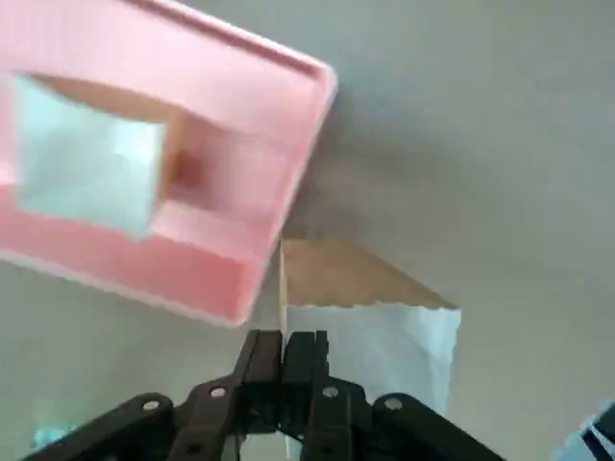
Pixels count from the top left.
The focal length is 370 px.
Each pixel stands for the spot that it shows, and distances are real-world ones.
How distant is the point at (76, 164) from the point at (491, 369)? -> About 529 mm apart.
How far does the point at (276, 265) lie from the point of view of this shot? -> Looks like 440 mm.
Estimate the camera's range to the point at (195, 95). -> Maybe 353 mm.
